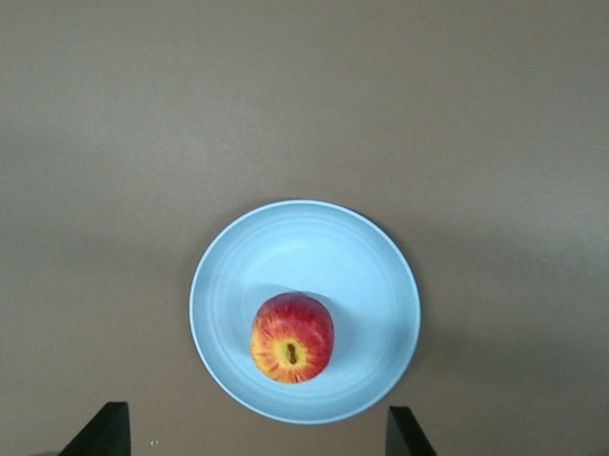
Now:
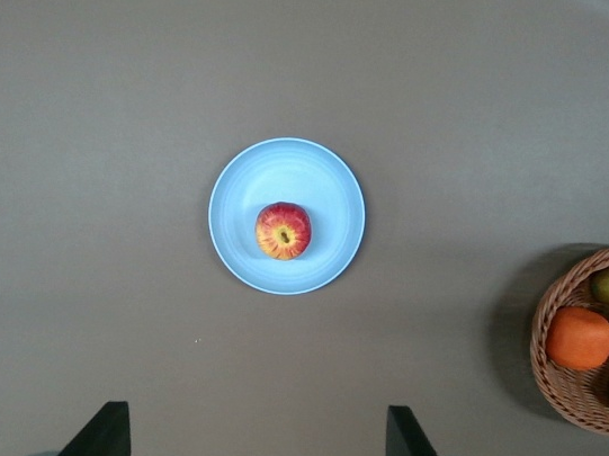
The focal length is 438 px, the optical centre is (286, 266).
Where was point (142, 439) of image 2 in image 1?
out of view
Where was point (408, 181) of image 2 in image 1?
[491, 290]
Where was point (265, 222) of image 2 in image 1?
[265, 328]
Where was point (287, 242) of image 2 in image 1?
[293, 363]
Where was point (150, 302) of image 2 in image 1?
[101, 383]
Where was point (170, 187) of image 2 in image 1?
[147, 237]
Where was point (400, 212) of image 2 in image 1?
[470, 331]
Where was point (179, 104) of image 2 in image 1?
[176, 122]
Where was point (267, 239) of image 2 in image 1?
[264, 353]
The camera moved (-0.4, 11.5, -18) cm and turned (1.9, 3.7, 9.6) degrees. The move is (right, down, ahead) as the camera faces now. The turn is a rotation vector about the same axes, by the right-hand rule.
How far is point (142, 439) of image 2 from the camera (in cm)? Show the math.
In image 1: out of view, so can't triangulate
Estimated depth ~ 63.3 cm
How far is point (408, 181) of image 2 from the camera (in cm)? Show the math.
In image 1: (491, 290)
Lens distortion: small
With the camera's turn undone = (491, 290) rotated by (-1.9, -3.7, -9.6) degrees = (460, 272)
Shift in y = 272 - 181 = 91 px
Pixels from centre = 272 - 266 = 6 px
Depth = (focal length * move down - pixels from centre * move ahead) / shift = (438 * 11.5 - 6 * (-18)) / 91 = (5037 - (-108)) / 91 = 5145 / 91 = 56.5 cm
